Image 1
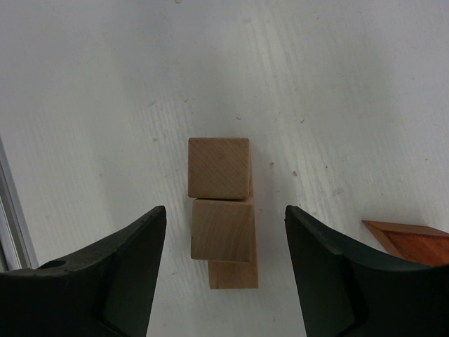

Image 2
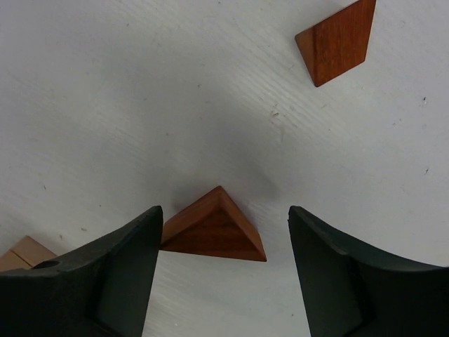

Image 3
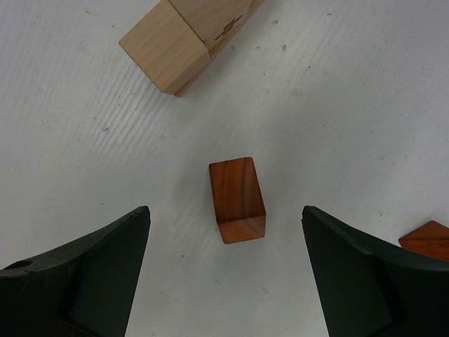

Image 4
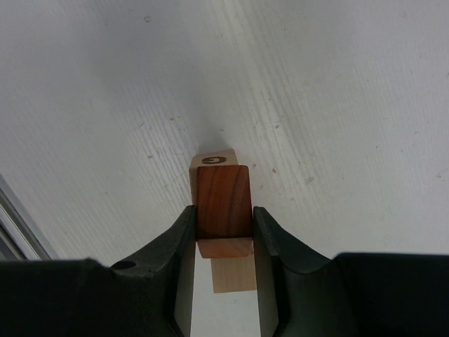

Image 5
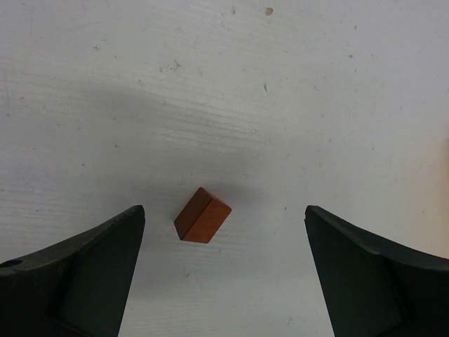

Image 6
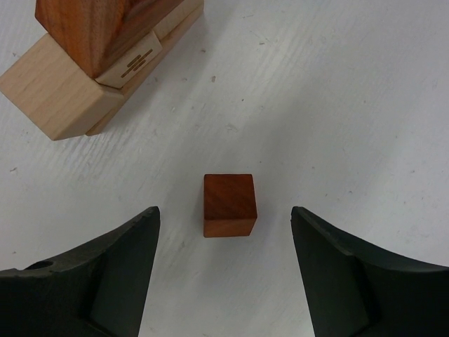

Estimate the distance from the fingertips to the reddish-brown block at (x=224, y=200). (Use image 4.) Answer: Around 0.3 in, I'd say.
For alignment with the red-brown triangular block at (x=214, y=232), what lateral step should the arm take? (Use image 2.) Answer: About 0.3 in left.
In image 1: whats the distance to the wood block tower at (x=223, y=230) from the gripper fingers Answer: 0.6 in in a straight line.
